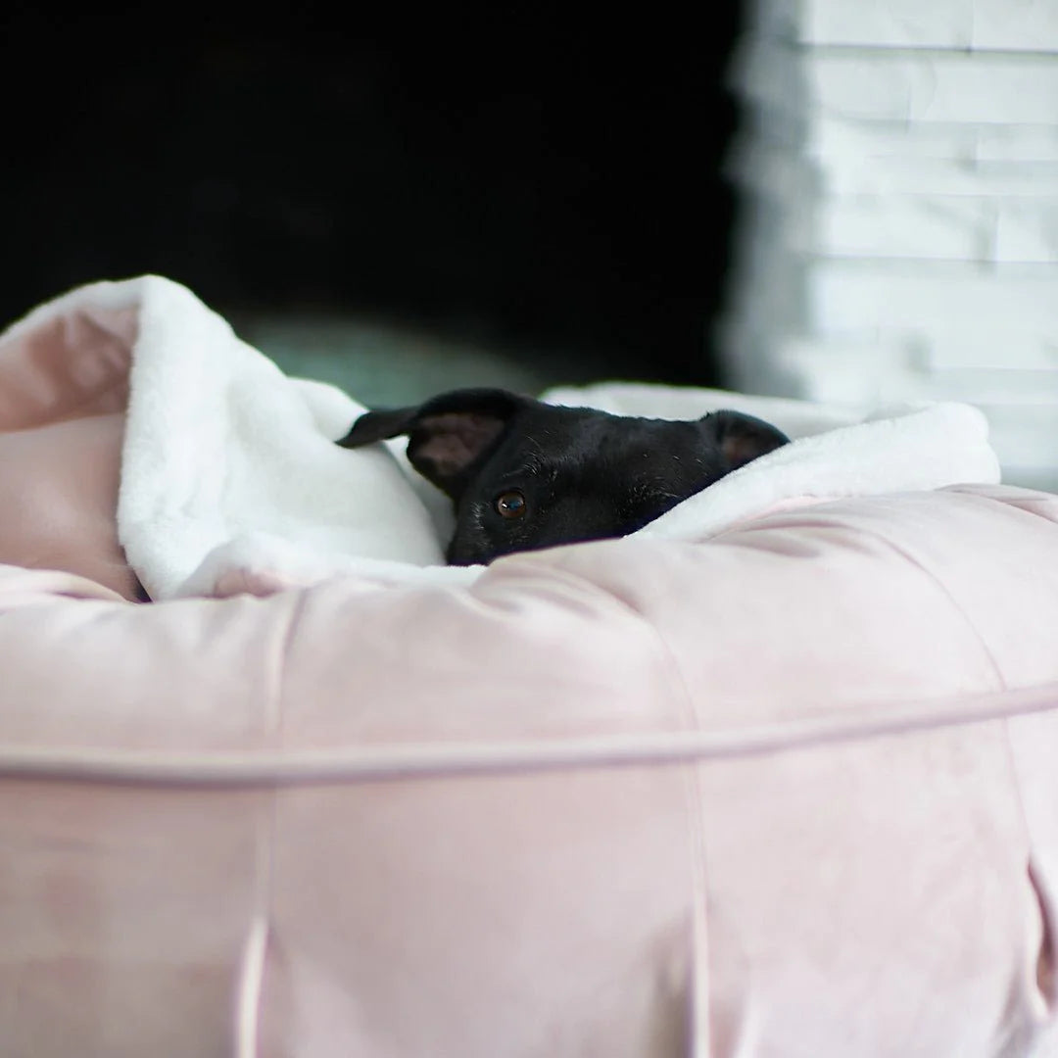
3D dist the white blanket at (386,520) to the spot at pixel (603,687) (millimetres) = 327
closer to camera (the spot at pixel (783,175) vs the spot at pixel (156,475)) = spot at pixel (156,475)
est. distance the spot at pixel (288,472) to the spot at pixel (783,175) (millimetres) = 497
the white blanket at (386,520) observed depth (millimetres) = 879
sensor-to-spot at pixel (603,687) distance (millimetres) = 573
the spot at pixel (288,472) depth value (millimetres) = 867
